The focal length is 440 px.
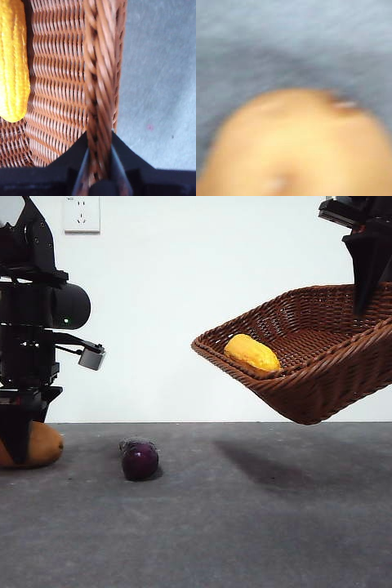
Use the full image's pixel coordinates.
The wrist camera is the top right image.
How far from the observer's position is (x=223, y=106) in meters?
0.148

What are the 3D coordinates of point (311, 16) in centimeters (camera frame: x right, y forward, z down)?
(0.5, 13.5, -2.4)

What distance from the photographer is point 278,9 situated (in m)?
0.135

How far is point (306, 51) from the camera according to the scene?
13.9 centimetres

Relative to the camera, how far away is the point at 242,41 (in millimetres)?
140

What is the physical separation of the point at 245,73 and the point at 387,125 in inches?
1.95

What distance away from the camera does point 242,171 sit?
9.3cm

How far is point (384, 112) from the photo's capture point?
14.3cm

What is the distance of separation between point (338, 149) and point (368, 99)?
2.08 inches

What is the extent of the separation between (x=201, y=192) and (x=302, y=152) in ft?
0.089

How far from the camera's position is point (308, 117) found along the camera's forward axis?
98mm

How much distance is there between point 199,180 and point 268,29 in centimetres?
5.5

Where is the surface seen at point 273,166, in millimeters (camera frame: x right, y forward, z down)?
(-4, 92, 15)

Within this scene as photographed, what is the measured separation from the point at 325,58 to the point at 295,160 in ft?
0.178

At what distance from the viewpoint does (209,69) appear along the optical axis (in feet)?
0.472

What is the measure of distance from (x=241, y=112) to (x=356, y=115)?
0.087 ft

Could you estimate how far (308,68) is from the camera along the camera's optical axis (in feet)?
0.461

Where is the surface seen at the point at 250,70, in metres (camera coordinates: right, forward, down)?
(-0.014, 0.143, -0.009)
